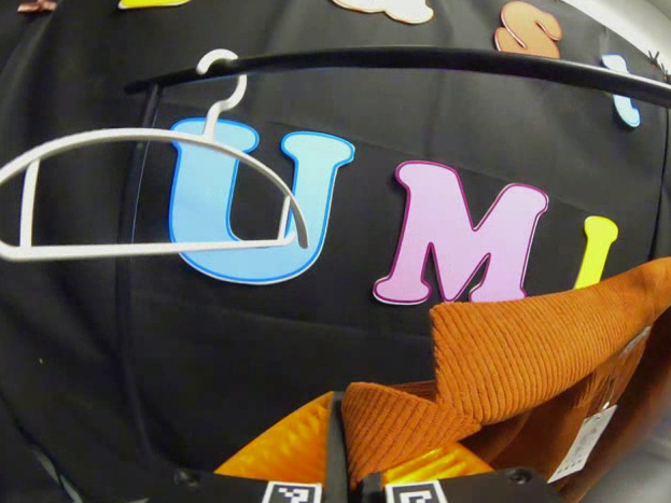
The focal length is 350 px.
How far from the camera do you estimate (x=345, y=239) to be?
59.4 cm

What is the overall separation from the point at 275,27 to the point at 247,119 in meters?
0.226

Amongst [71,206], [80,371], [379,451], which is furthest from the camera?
[80,371]

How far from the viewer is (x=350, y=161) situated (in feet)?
1.886

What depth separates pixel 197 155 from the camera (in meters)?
0.539

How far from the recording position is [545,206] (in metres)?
0.644

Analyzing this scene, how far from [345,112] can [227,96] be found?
0.213 meters

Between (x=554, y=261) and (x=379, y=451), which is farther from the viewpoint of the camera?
(x=554, y=261)

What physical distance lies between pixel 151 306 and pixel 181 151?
0.323m

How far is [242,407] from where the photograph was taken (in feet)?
2.046

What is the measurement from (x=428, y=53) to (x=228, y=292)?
521mm

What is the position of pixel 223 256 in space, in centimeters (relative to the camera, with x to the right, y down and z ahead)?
(-18.7, 1.1, 55.3)

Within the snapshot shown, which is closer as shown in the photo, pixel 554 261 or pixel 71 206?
pixel 71 206

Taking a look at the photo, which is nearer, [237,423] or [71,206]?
[71,206]

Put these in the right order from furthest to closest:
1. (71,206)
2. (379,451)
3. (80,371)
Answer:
(80,371)
(71,206)
(379,451)

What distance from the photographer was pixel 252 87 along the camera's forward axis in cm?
53.3

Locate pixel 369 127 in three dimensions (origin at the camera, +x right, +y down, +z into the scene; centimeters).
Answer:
(6.0, -25.0, 57.4)

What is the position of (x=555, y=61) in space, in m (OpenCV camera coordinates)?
(0.129, -0.126, 0.143)

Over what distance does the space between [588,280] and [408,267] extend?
527mm

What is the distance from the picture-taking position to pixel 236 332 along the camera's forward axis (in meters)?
0.593

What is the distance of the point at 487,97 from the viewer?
0.598 m

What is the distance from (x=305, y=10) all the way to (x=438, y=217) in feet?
1.769

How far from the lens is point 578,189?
657 millimetres
